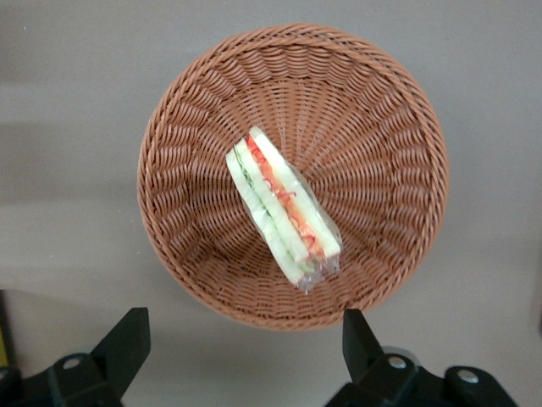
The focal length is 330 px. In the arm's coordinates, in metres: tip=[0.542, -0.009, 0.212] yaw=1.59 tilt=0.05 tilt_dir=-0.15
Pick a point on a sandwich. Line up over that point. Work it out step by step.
Sandwich: pixel (283, 208)
Spot straight below the gripper: (263, 213)
Gap right in the picture: about 0.021 m
Gap up in the picture: about 0.028 m
Picture right, in the arm's axes = (cos(yaw), sin(yaw)) = (cos(1.59), sin(1.59)) = (-0.019, 1.000)
Picture up, in the arm's axes = (-sin(yaw), cos(yaw)) = (-1.000, -0.019)
Move = gap right * picture right + gap up * picture up = 0.021 * (-0.019, 1.000) + 0.028 * (-1.000, -0.019) = (-0.028, 0.020) m
Target = tip + move = (0.542, -0.009) + (-0.028, 0.020) = (0.514, 0.011) m
Distance to move = sqrt((-0.028)^2 + 0.020^2) = 0.034 m
Already lined up (within 0.02 m)? 0.034 >= 0.02, so no
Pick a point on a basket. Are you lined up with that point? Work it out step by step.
Basket: pixel (182, 127)
Spot straight below the gripper: (263, 213)
Gap right in the picture: about -0.075 m
Gap up in the picture: about 0.093 m
Picture right, in the arm's axes = (cos(yaw), sin(yaw)) = (cos(1.59), sin(1.59)) = (-0.019, 1.000)
Picture up, in the arm's axes = (-sin(yaw), cos(yaw)) = (-1.000, -0.019)
Move = gap right * picture right + gap up * picture up = -0.075 * (-0.019, 1.000) + 0.093 * (-1.000, -0.019) = (-0.092, -0.077) m
Target = tip + move = (0.542, -0.009) + (-0.092, -0.077) = (0.450, -0.086) m
Distance to move = sqrt((-0.092)^2 + (-0.077)^2) = 0.120 m
Lined up (within 0.02 m)? 0.120 >= 0.02, so no
